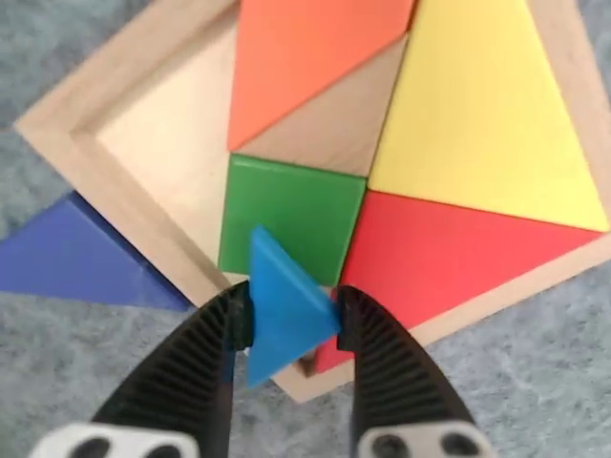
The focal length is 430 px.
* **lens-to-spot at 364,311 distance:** 4.2 in
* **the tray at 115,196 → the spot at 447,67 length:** 3.6 in
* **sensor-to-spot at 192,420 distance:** 3.2 in
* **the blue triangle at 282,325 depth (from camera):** 4.3 in
